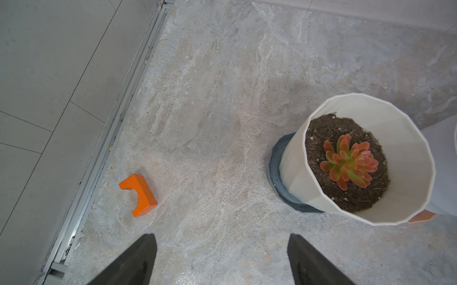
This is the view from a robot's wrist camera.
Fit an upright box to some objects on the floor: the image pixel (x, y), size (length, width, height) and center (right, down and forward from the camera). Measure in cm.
1. orange arch block: [146, 202]; [6.4, 3.4, 3.1]; [-14.9, 8.4, 26.3] cm

